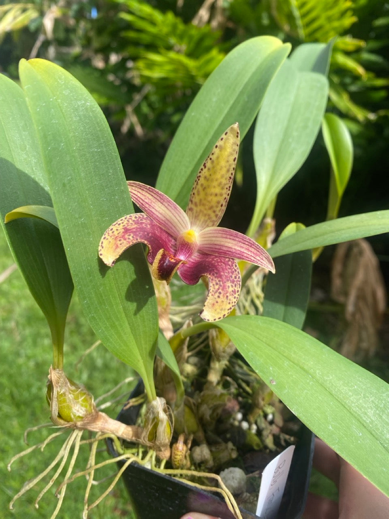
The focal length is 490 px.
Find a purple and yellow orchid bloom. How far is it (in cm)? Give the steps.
Pixel: (192, 231)
Endpoints: (206, 320), (224, 131)
Size in the image = sqrt((224 - 206)^2 + (320 - 131)^2) = 190 px
Physical size: about 8.8 cm
Distance = focal length * physical size / size in the image = 490 * 8.8 / 190 = 22.7 cm
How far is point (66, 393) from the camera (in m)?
0.23
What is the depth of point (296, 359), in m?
0.22
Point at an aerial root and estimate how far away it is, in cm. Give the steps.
Pixel: (47, 470)
Endpoints: (9, 509), (76, 432)
Size in the image = sqrt((76 - 9)^2 + (509 - 432)^2) = 102 px
Physical size: about 5.0 cm
Distance = focal length * physical size / size in the image = 490 * 5.0 / 102 = 24.0 cm
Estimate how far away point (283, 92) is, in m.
0.34
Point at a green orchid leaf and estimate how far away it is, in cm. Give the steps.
Pixel: (92, 212)
Endpoints: (48, 61), (149, 396)
Size in the image = sqrt((149 - 48)^2 + (396 - 61)^2) = 350 px
Physical size: about 15.2 cm
Distance = focal length * physical size / size in the image = 490 * 15.2 / 350 = 21.3 cm
